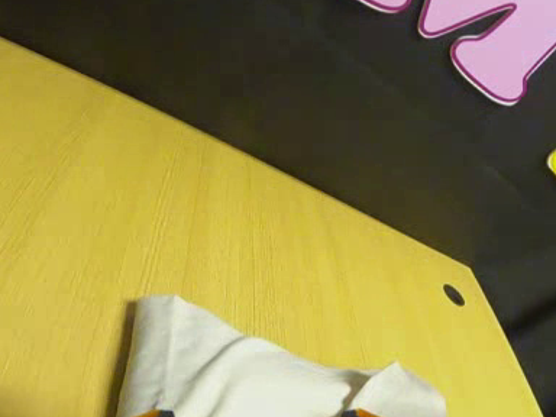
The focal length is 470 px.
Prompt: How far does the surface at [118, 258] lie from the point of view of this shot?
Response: 16.7 inches

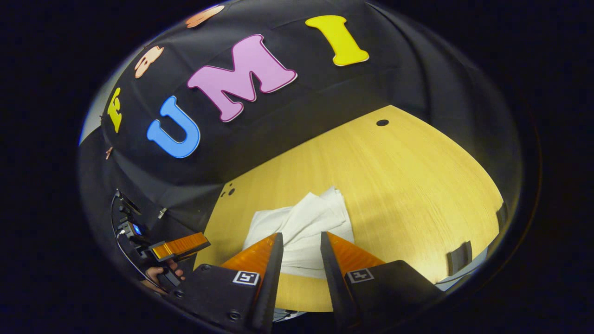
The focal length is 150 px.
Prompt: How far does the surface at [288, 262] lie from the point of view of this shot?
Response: 12.0 inches

